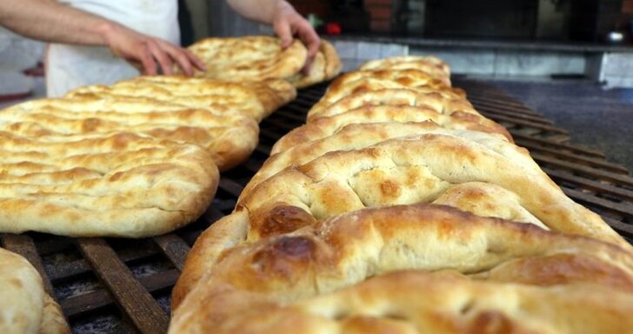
**How far does the stack of flatbread near (265, 60) lie from the point of view of this shot, in cm?**
147.6

